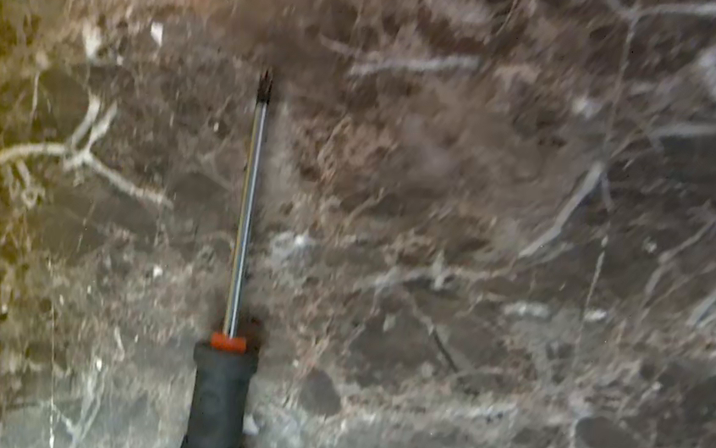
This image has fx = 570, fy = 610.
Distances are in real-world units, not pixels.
The distance of pixel 0,308 from pixel 59,297 is about three centimetres.
Pixel 475,102 has a depth from the camera of twenty-four centimetres.
The depth at pixel 465,185 is twenty-three centimetres.
A string stretched from pixel 475,102 to pixel 465,185 would measure three centimetres.
The range from the camera to pixel 214,96 is twenty-three centimetres.
From where the picture was taken, pixel 0,308 is about twenty-two centimetres away.
The depth at pixel 59,297 is twenty-two centimetres.
